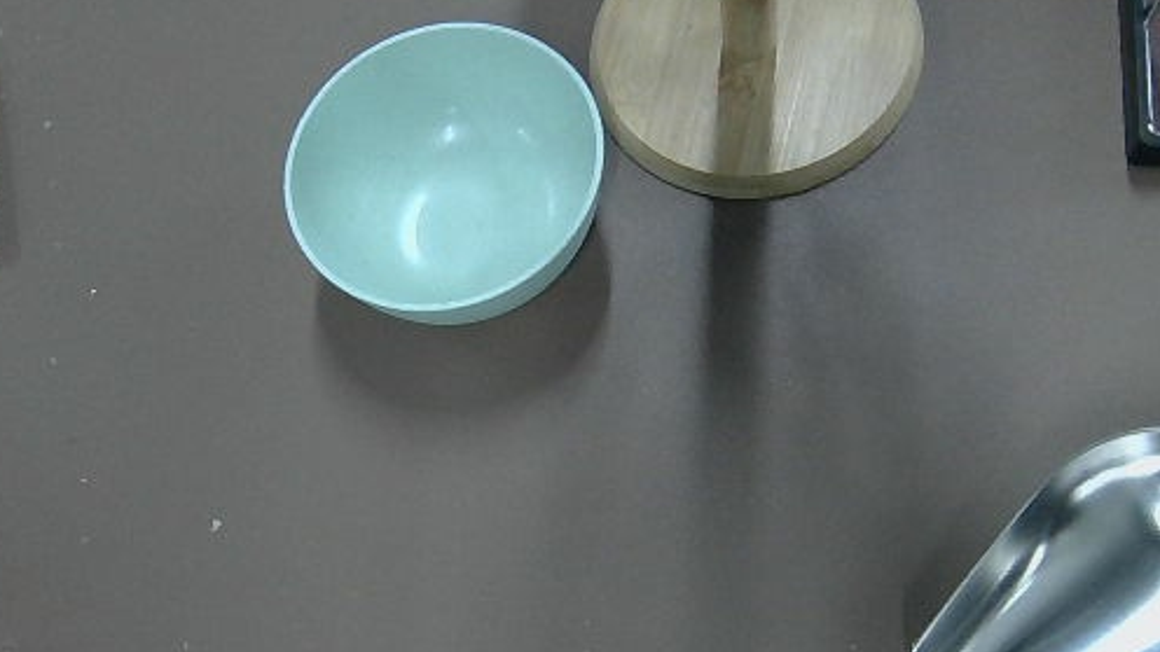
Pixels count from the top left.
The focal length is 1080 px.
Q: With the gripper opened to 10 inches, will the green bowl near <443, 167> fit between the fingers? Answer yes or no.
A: Yes
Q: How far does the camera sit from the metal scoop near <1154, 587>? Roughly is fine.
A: 15 inches, roughly.
